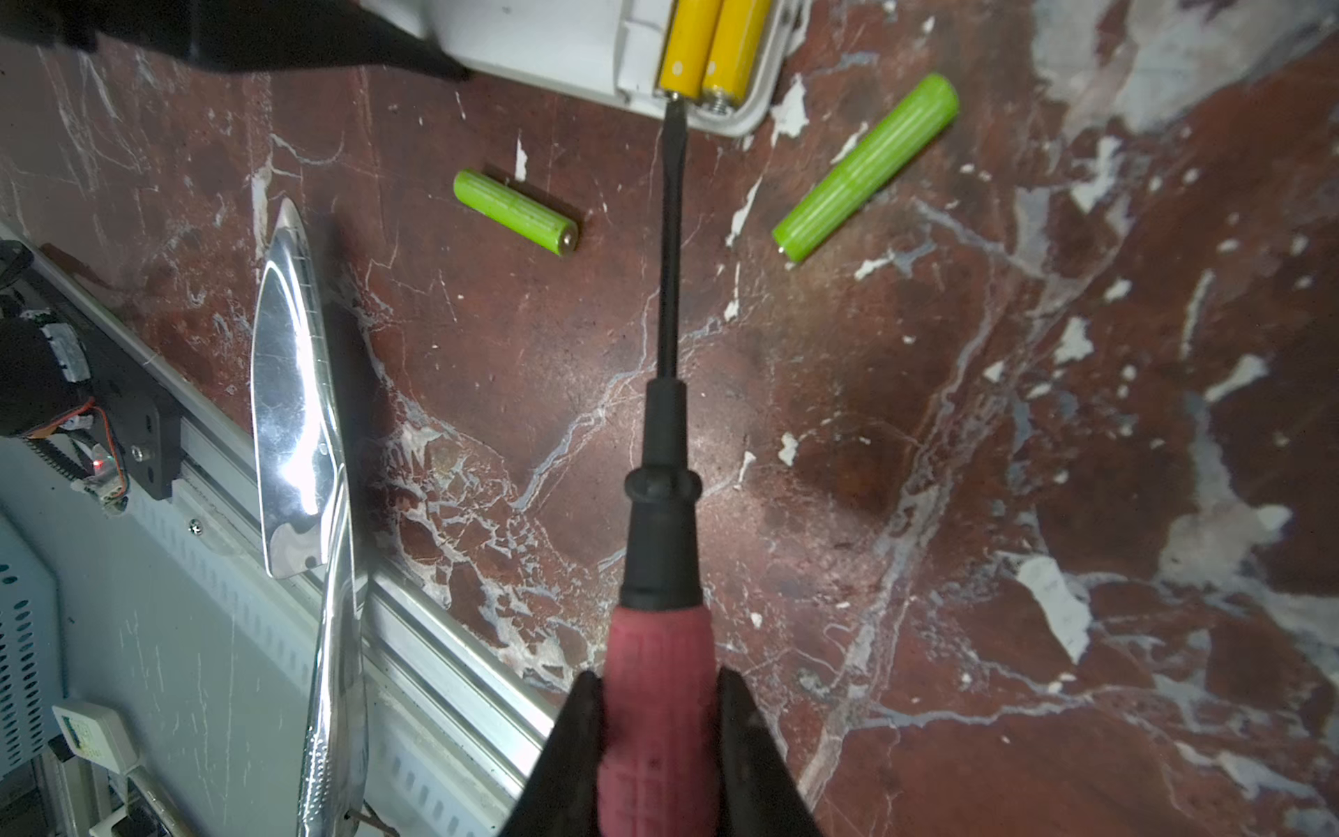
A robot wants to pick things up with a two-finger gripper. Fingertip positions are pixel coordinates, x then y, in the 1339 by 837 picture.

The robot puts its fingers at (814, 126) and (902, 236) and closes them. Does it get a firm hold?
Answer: Yes

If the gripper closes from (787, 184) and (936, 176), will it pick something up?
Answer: No

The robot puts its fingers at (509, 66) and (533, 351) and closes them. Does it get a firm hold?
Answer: No

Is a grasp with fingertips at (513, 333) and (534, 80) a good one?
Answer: No

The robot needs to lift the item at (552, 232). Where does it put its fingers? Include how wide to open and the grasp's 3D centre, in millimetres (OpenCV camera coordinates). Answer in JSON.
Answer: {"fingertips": [[510, 264], [538, 155]], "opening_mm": 33, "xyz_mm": [-41, -63, 152]}

